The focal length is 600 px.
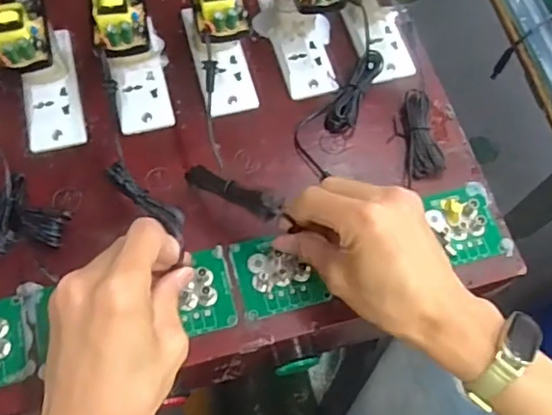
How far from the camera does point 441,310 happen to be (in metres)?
0.381

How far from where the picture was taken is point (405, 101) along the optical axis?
0.523 meters

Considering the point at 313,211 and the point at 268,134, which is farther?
the point at 268,134

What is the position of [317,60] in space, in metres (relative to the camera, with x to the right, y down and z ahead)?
(0.037, -0.133, 0.539)

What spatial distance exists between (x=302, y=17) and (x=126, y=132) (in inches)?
7.20

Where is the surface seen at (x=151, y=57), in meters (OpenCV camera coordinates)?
(-0.110, -0.133, 0.530)

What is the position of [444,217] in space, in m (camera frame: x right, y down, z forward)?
(0.137, 0.008, 0.486)

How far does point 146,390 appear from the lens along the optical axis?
1.130ft

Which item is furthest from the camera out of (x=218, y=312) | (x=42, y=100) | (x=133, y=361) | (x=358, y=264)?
(x=42, y=100)

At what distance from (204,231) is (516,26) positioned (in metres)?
0.371

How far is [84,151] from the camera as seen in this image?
503mm

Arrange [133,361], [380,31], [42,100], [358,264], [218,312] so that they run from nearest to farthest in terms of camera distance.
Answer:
[133,361] → [358,264] → [218,312] → [42,100] → [380,31]

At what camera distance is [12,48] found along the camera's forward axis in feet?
1.388

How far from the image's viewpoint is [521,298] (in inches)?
46.61

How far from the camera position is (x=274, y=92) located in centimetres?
53.2

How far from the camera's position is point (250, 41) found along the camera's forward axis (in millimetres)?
553

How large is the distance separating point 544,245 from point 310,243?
0.892 meters

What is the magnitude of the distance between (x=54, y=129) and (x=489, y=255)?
36.9 centimetres

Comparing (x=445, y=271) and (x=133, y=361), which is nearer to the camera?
(x=133, y=361)

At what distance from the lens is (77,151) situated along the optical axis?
50.3 centimetres

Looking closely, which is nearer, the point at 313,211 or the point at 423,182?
the point at 313,211

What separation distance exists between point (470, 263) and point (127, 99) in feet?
1.032
